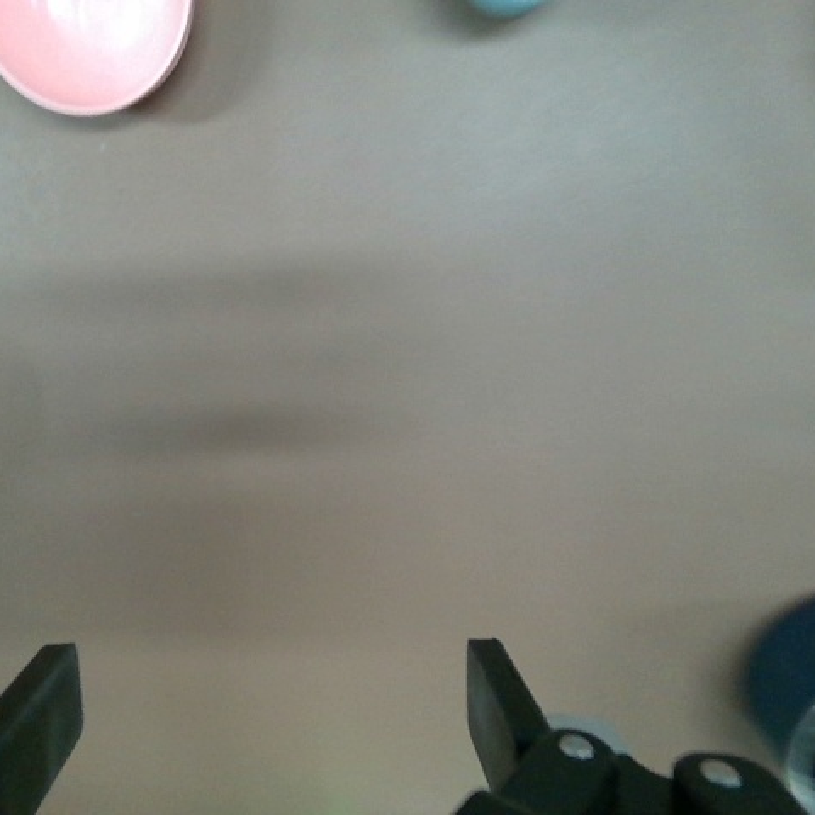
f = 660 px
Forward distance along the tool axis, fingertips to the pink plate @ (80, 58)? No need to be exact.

29 cm

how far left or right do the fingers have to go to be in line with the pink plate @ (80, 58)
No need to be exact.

14 cm left

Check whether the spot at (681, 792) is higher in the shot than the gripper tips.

no

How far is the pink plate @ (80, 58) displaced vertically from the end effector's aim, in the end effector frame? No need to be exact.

26 cm up

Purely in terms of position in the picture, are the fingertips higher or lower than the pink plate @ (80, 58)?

lower

